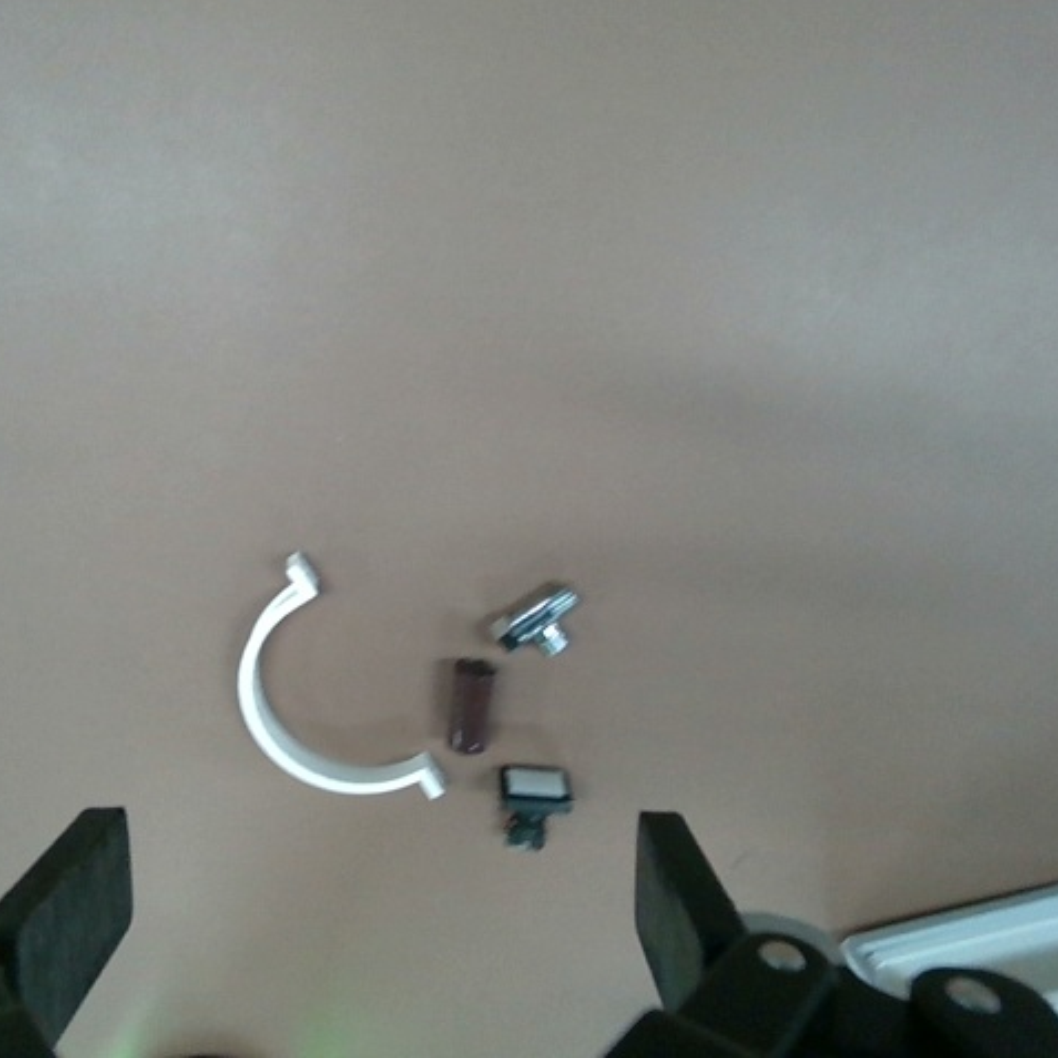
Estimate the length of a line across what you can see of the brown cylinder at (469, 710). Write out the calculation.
Actual span ≈ 6.7 cm
Endpoints: (465, 753), (476, 658)
Span in pixels = √((476 - 465)² + (753 - 658)²) = 96 px
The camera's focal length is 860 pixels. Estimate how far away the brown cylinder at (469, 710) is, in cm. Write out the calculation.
Depth = focal length · actual span / span in pixels = 860 · 6.7 / 96 = 60.0 cm
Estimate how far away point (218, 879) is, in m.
0.652
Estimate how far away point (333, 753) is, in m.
0.624
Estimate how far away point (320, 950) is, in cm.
67.2
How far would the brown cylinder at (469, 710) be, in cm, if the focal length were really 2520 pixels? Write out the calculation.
Depth = focal length · actual span / span in pixels = 2520 · 6.7 / 96 = 175.9 cm
